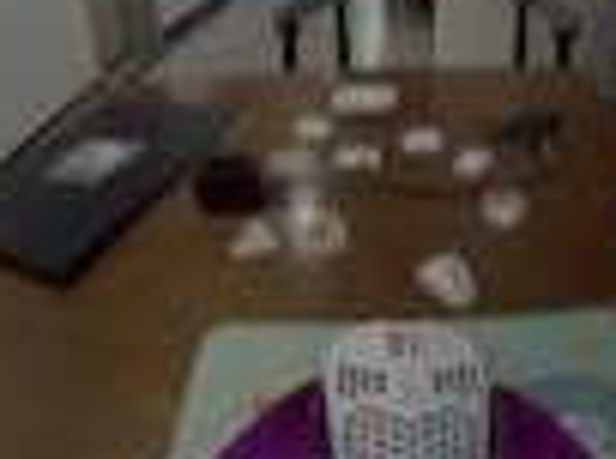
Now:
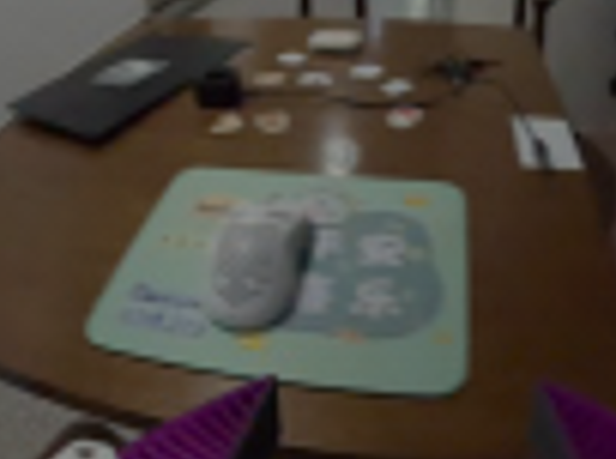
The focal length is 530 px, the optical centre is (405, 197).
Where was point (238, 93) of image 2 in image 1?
[259, 188]
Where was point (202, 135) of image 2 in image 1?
[222, 262]
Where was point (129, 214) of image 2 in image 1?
[144, 420]
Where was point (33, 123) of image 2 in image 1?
out of view
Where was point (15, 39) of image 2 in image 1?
out of view
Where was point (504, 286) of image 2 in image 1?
out of view
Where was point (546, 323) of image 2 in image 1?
out of view
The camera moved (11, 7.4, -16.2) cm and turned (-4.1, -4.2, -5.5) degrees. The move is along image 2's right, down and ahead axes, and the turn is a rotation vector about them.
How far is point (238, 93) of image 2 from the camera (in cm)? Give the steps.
In image 1: (259, 188)
Lens distortion: too large to triangulate
Depth ≈ 58.4 cm
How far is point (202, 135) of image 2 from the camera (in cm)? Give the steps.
In image 1: (222, 262)
Lens distortion: too large to triangulate
Depth ≈ 52.9 cm
